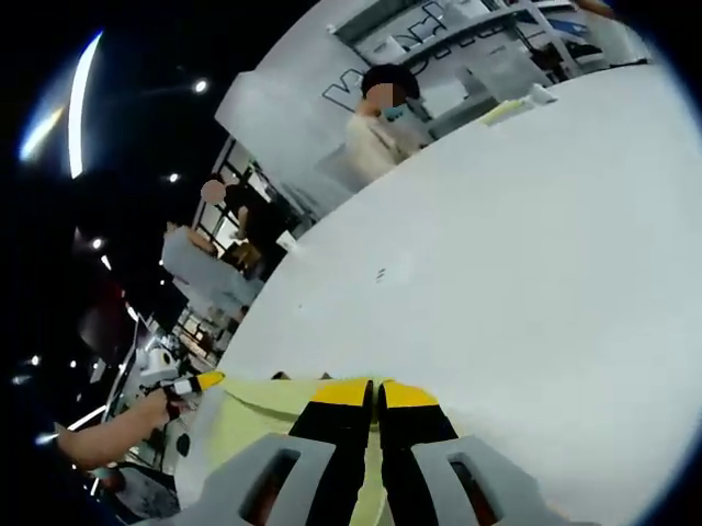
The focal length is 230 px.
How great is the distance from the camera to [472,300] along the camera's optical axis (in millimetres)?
193

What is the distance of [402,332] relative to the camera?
0.750ft

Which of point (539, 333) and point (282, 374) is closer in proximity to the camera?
point (539, 333)

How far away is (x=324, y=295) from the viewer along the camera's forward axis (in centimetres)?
43.4

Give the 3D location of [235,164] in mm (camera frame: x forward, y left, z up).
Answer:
(3242, 2209, 1875)

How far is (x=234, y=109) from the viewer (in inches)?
76.62

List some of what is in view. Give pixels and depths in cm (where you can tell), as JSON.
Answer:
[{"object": "garment", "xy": [252, 427]}, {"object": "white table", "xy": [527, 241], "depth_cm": 18.4}]

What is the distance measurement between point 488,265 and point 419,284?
0.084 meters

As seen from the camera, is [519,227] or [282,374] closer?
[519,227]

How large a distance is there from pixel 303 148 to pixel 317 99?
602 mm

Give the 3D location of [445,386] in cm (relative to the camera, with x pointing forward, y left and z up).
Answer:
(15.4, -6.2, -8.6)

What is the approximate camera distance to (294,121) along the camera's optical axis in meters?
2.085

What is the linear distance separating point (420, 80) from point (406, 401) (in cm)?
252.7

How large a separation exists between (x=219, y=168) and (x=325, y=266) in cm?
410.1

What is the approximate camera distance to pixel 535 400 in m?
0.097

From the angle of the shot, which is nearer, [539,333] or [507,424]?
[507,424]

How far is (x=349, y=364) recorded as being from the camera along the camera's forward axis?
0.816ft

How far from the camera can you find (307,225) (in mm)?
2535
